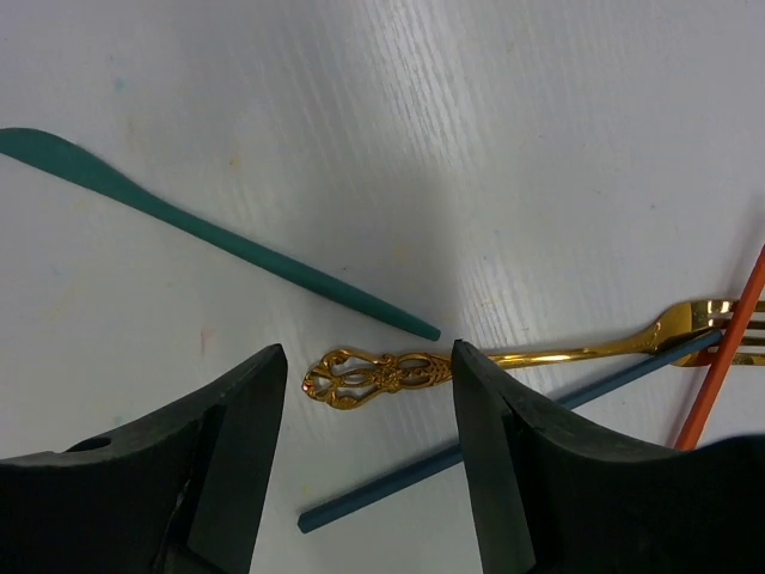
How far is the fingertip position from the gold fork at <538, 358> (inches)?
Approximately 2.9 in.
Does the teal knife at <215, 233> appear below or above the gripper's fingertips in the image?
Above.
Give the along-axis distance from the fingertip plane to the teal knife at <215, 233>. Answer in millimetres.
Approximately 50 mm.
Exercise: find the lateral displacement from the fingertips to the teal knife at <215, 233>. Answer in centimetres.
Left 5.8 cm.
